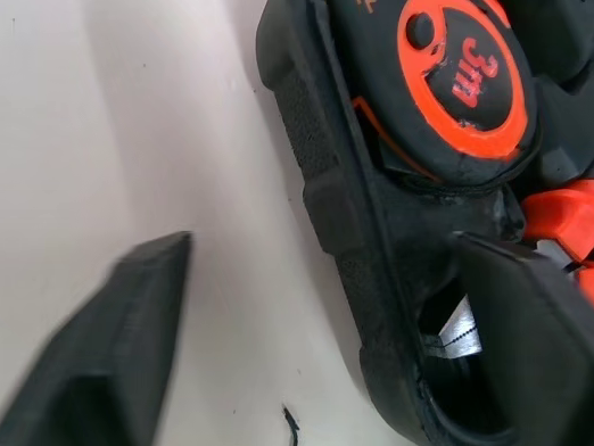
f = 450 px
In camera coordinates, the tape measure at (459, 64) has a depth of 109 millimetres.
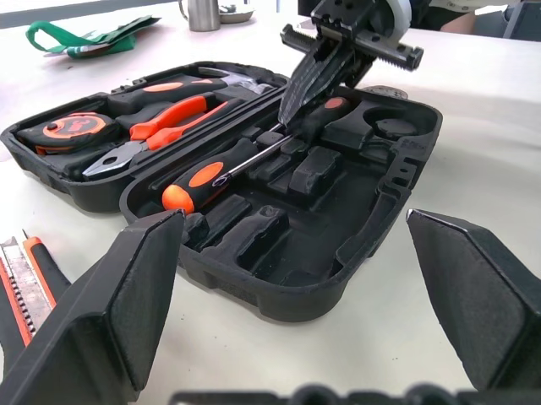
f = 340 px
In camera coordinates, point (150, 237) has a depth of 77 millimetres.
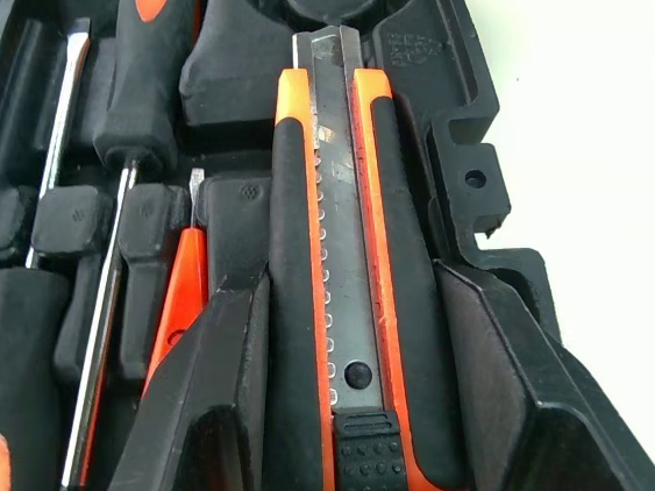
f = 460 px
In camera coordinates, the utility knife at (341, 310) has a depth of 88 millimetres.
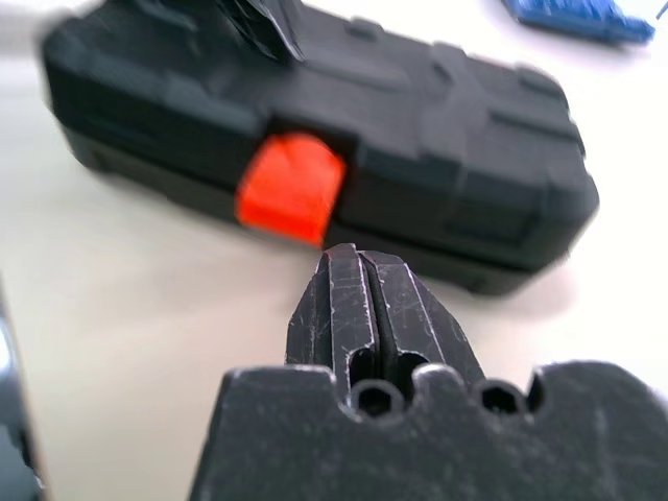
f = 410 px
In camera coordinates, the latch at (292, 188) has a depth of 141 millimetres.
